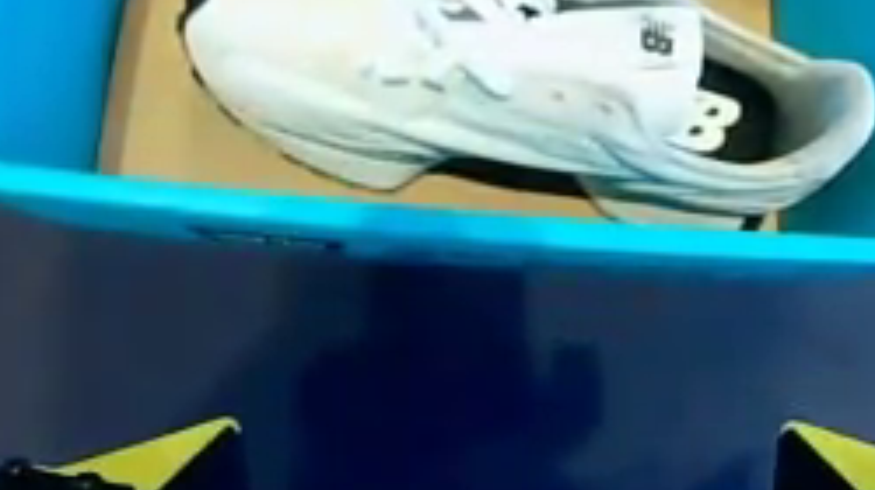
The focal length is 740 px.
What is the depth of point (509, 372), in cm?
34.5
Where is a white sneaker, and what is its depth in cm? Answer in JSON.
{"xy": [383, 50], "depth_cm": 27.1}
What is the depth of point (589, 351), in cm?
35.5
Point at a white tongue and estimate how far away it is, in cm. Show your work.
Pixel: (649, 50)
Opposite edges: (547, 71), (698, 71)
Size in the image = 698 − 547 = 151 px
True size ≈ 5.3 cm
Distance = focal length × true size ÷ size in the image = 740 × 5.3 ÷ 151 = 26.0 cm
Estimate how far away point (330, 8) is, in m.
0.278
